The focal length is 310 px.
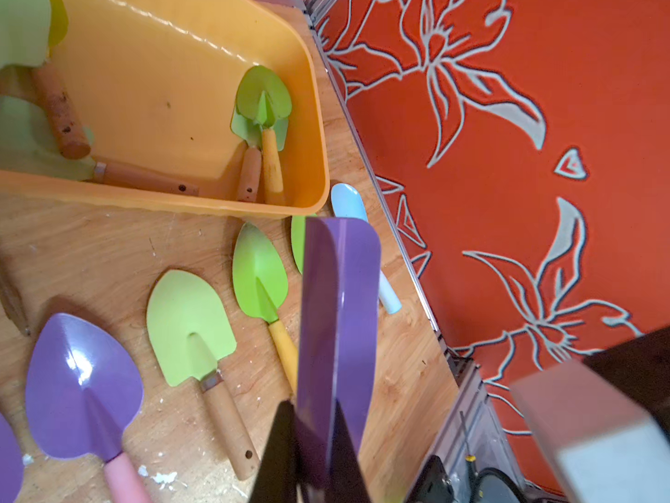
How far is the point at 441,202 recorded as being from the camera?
594 mm

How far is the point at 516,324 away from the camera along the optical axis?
59.2 centimetres

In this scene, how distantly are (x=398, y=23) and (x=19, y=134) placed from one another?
0.547 m

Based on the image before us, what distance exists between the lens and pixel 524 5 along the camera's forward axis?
428 millimetres

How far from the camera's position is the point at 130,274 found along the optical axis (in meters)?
0.271

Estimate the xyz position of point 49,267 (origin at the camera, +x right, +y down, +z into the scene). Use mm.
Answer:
(-231, 12, 231)

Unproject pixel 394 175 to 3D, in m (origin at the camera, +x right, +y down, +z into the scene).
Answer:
(0.115, -0.143, 0.630)

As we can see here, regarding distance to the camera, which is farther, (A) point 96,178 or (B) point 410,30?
(B) point 410,30

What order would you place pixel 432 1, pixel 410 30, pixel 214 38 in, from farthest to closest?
pixel 410 30, pixel 432 1, pixel 214 38

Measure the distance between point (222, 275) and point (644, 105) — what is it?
533 mm

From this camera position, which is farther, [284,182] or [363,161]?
[363,161]

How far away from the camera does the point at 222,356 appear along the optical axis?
1.019ft

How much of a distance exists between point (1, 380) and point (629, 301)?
70.8cm

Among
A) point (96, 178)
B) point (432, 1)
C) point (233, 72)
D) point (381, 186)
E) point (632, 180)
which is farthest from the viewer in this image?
point (381, 186)

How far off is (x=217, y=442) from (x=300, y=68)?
422 mm

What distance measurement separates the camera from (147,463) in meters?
0.253

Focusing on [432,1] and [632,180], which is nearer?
[632,180]

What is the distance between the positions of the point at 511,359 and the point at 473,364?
7.2 centimetres

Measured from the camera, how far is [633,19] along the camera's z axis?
379mm

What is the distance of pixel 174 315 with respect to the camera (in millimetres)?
286

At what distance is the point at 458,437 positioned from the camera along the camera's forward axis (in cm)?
57.1

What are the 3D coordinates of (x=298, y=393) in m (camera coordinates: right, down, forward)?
(-0.010, 0.033, 0.079)

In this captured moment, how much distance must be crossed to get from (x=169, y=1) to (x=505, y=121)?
0.478 meters
